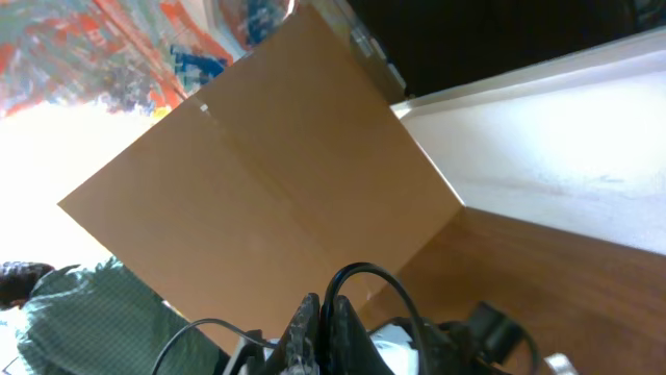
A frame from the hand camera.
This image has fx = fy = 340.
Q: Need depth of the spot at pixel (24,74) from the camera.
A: 189.9 cm
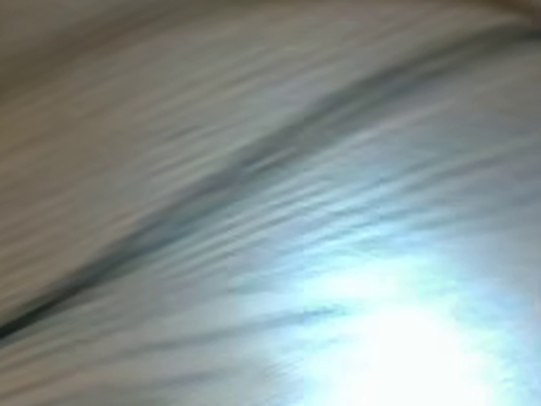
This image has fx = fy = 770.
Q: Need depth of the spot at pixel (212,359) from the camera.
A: 18.0 cm
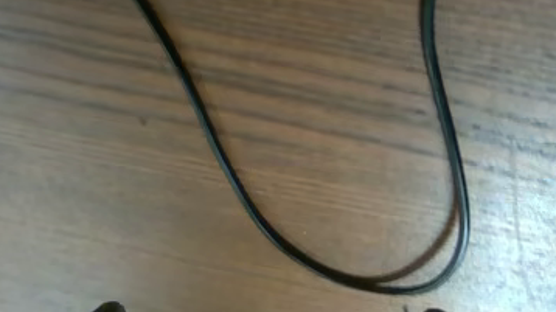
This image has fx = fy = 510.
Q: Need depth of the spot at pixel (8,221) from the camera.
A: 22.9 cm
